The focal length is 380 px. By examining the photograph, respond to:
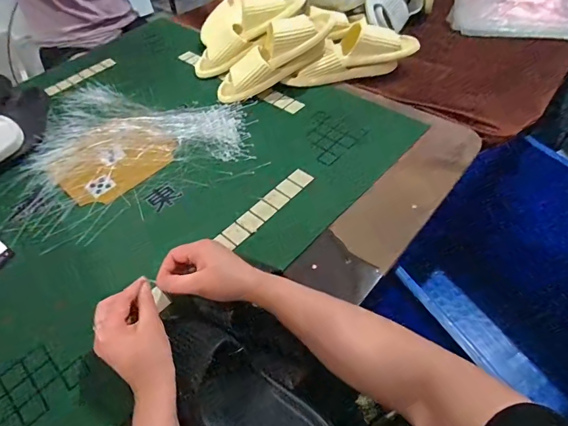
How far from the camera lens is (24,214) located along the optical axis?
2.129 ft

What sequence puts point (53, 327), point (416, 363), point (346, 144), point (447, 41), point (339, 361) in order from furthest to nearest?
point (447, 41) > point (346, 144) > point (53, 327) > point (339, 361) > point (416, 363)

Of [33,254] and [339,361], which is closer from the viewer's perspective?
[339,361]

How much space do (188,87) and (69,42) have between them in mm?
391

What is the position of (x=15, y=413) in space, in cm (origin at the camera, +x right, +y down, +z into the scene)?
(-32.4, 24.2, 45.0)

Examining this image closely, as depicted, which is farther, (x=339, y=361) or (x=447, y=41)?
(x=447, y=41)

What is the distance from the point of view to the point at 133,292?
0.438 metres

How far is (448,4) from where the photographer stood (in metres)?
1.122

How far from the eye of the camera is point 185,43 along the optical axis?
111.6 cm

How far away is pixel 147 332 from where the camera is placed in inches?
16.52

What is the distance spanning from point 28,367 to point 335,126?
0.620 m

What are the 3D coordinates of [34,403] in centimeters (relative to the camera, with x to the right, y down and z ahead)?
(-30.5, 23.4, 45.7)

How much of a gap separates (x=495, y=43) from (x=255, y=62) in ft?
2.011

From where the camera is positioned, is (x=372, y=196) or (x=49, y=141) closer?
(x=372, y=196)

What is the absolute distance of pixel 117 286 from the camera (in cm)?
55.4

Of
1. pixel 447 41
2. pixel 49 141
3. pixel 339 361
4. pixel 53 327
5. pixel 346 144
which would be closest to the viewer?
pixel 339 361

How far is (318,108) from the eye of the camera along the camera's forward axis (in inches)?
30.61

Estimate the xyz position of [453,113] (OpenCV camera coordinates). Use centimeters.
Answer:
(32.4, -19.1, 72.8)

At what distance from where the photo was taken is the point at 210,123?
0.746 meters

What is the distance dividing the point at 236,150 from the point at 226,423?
1.518ft

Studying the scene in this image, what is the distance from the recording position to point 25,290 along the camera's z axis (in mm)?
552

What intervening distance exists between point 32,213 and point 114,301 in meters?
0.341

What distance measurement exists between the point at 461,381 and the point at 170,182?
1.769 feet
